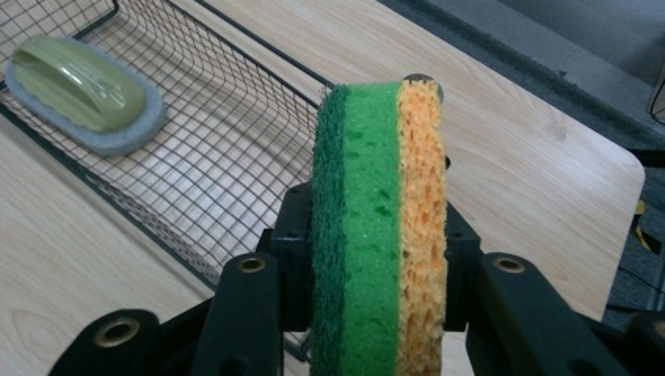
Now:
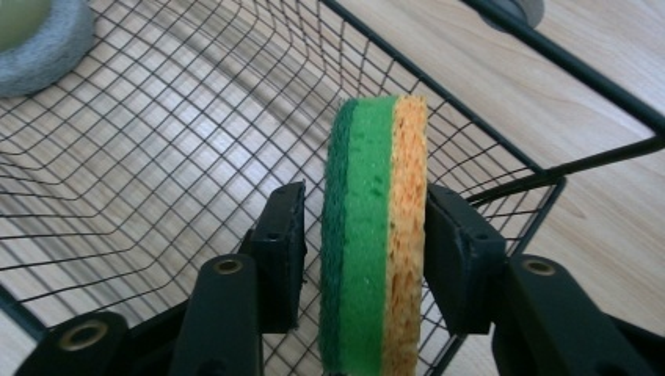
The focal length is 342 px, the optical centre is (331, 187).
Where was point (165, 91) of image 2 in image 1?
[211, 150]
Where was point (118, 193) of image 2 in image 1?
[183, 213]
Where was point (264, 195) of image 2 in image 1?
[274, 211]
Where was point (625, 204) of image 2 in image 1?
[498, 211]
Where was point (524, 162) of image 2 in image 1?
hidden
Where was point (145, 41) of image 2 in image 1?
[197, 120]
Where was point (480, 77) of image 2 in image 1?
hidden
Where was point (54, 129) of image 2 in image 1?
[142, 175]
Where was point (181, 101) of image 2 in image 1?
[221, 155]
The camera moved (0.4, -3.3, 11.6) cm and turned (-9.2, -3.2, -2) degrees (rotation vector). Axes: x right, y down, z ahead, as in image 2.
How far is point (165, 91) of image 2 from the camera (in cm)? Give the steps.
Same point in image 1: (211, 150)
Lens distortion: small
Corrected for the turn = (211, 150) rotated by (9.2, 3.2, 2) degrees = (231, 90)
Disparity in x = 231 - 165 = 66 px
Pixels from centre = 231 - 331 = -100 px
Depth = (focal length · move right - pixels from centre · move ahead) / disparity = (342 · 0.4 - (-100) · 11.6) / 66 = (136.8 - (-1160)) / 66 = 1296.8 / 66 = 19.6 cm
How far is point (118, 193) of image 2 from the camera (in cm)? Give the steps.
Same point in image 1: (183, 213)
Lens distortion: small
Corrected for the turn = (183, 213) rotated by (9.2, 3.2, 2) degrees = (205, 153)
Disparity in x = 205 - 118 = 87 px
Pixels from centre = 205 - 331 = -126 px
Depth = (focal length · move right - pixels from centre · move ahead) / disparity = (342 · 0.4 - (-126) · 11.6) / 87 = (136.8 - (-1461.6)) / 87 = 1598.4 / 87 = 18.4 cm
